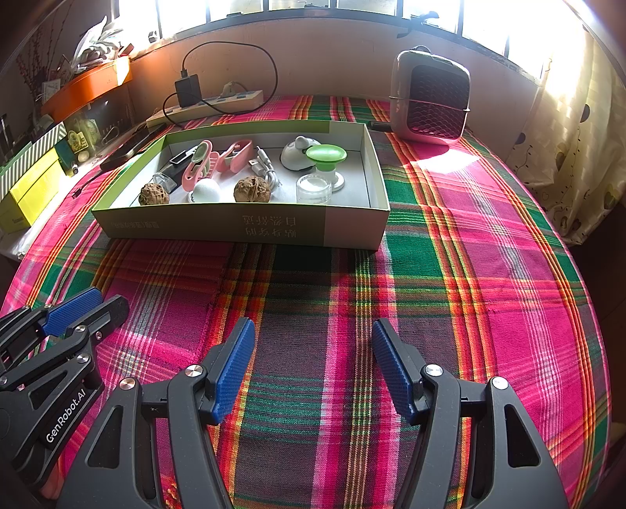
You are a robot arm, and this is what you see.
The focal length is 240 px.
What's the camera's distance to the point at (x=159, y=96) in mm? Roughly is fine.
416 mm or so.
What's the camera's distance to the point at (x=335, y=436) in mm? Roughly is fine.
91 mm or so.
What's the camera's distance to the point at (x=343, y=173) in mm? Roughly is fine.
214 mm or so.
What's the camera's distance to the point at (x=416, y=289) in mm? Roughly is fine.
140 mm or so.
What's the camera's distance to the point at (x=193, y=307) in mm? Roughly is fine.
132 mm or so.
